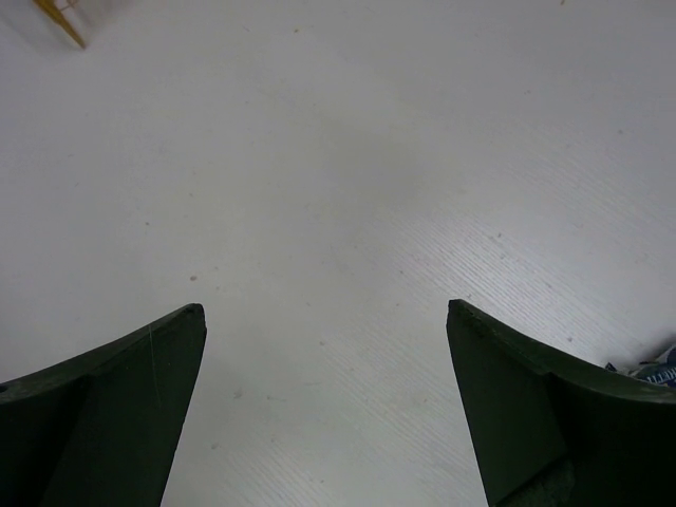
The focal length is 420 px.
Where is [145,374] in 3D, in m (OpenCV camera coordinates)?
(-0.048, 0.029, 0.103)

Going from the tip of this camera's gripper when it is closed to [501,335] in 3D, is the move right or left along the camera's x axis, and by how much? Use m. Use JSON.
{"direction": "right", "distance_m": 0.046}

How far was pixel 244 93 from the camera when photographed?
401 millimetres

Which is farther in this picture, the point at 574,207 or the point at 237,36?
the point at 237,36

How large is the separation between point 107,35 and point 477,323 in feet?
1.586

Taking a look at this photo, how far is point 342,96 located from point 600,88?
0.234m

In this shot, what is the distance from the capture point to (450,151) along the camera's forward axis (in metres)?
0.375

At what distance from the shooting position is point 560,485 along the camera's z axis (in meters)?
0.074

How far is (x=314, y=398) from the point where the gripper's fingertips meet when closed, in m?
0.222

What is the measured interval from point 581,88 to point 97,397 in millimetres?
437

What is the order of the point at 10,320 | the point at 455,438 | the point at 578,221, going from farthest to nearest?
the point at 10,320 > the point at 578,221 > the point at 455,438

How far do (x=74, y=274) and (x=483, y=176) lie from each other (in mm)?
383

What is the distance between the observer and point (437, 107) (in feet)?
1.258

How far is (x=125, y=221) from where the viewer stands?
38.8 cm

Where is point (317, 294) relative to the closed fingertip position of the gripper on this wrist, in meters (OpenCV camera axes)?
(-0.014, 0.013, 0.213)

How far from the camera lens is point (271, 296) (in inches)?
14.35

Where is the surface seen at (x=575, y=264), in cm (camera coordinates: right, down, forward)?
(19.8, 0.7, 34.9)

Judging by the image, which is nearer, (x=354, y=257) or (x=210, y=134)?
(x=354, y=257)

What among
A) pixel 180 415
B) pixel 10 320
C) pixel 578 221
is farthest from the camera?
pixel 10 320

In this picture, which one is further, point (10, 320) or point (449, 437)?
point (10, 320)

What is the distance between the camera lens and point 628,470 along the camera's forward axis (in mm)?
58

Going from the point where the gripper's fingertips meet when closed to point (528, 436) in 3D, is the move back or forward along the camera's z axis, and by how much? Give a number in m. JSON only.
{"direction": "back", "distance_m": 0.064}

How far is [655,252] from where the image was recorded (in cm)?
34.5

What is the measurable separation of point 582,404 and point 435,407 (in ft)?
0.958

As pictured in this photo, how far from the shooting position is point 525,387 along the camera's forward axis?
0.282 ft

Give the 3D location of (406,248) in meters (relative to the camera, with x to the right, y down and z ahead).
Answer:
(0.057, -0.007, 0.363)

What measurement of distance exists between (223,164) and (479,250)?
24.5 centimetres
